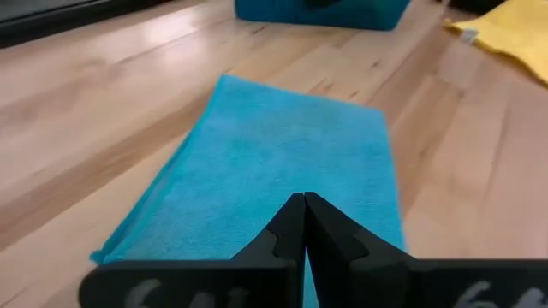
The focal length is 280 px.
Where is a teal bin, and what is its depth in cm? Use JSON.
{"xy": [360, 14], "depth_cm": 38.3}
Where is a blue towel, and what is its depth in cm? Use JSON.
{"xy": [278, 142], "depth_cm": 22.9}
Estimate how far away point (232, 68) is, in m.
0.296
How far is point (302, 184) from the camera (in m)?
0.202
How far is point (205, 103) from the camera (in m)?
0.253
